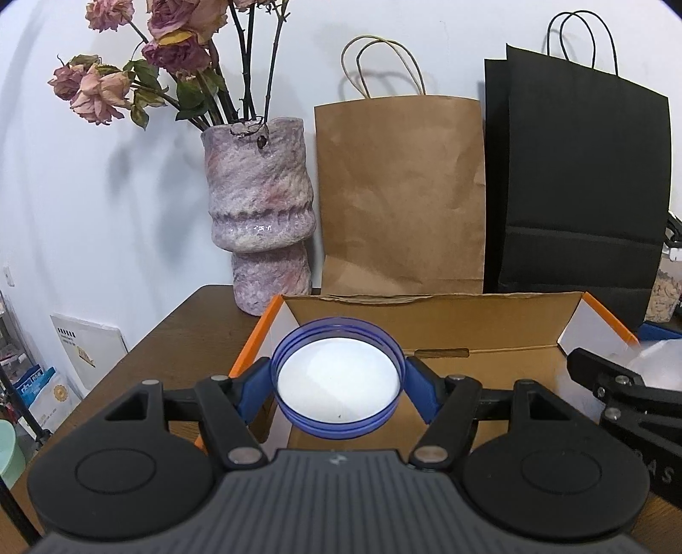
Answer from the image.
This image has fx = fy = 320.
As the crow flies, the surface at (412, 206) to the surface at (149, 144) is 45.7 cm.
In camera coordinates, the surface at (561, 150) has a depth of 25.5 cm.
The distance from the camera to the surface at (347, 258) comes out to 41.0 cm.
